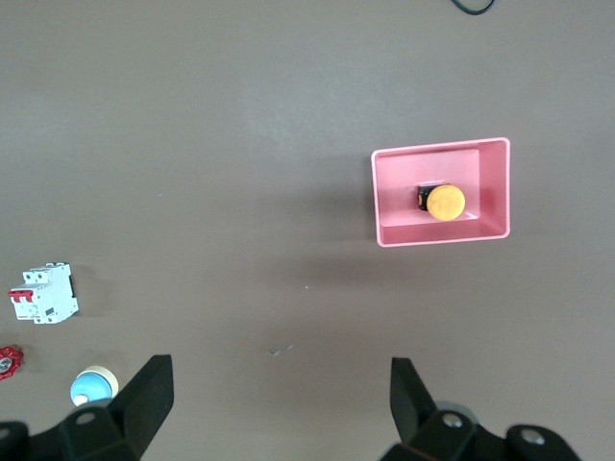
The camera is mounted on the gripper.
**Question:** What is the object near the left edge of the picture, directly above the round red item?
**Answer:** A white circuit breaker.

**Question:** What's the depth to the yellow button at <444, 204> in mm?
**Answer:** 393 millimeters

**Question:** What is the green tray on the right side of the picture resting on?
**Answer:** The tray is pink rather than green, and it is resting on a plain grey surface.

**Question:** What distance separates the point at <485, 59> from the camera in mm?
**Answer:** 439 millimeters

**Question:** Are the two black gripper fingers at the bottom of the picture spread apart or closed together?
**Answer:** The two gripper fingers are spread apart.

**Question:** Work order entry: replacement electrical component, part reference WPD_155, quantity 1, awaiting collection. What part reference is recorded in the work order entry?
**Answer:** The recorded part reference is WPD_155.

